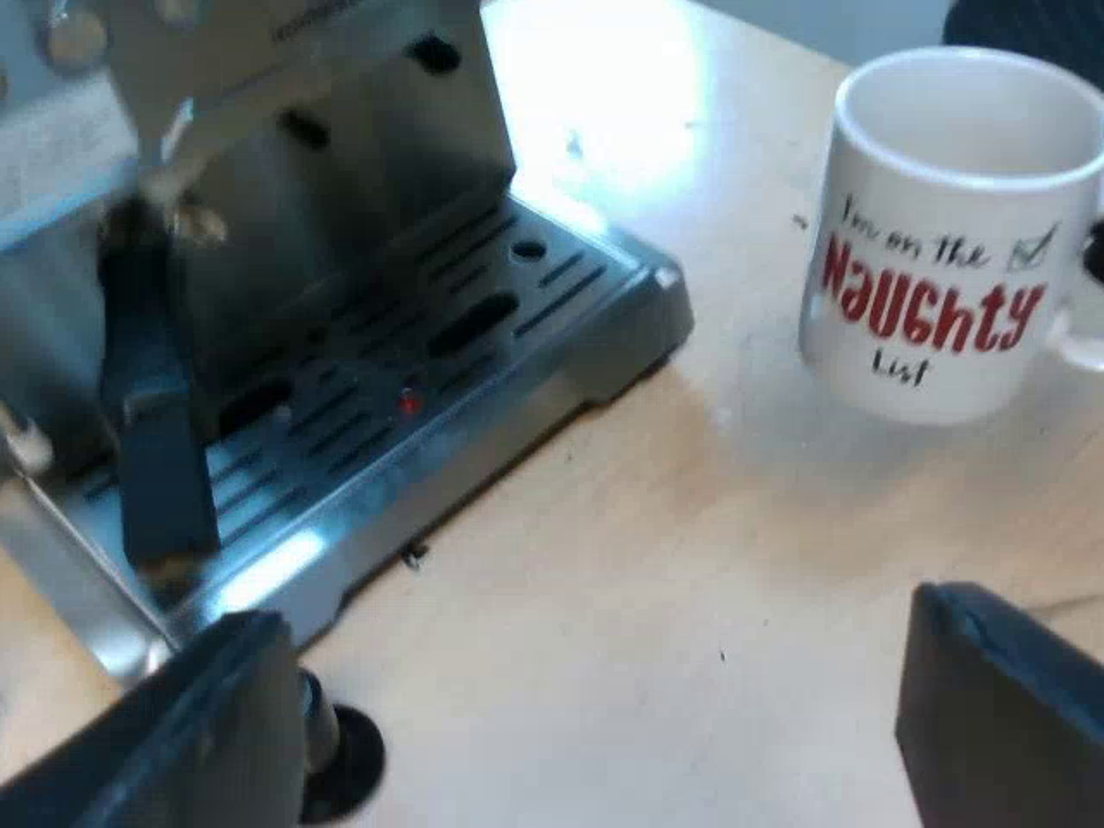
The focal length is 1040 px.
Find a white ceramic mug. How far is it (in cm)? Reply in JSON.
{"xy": [940, 242], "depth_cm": 30.3}
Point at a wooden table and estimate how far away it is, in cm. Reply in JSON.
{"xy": [690, 570], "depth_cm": 47.5}
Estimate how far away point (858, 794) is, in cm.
40.7
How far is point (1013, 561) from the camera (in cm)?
47.1
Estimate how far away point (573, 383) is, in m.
0.50
